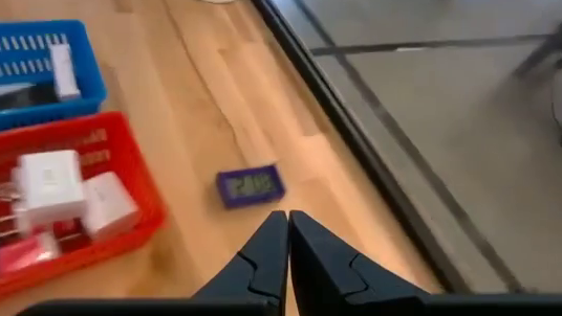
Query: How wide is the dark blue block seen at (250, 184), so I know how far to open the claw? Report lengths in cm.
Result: 3.5cm
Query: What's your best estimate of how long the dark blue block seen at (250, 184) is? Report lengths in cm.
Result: 6.4cm
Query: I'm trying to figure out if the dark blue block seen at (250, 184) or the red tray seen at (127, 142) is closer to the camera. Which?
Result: the red tray
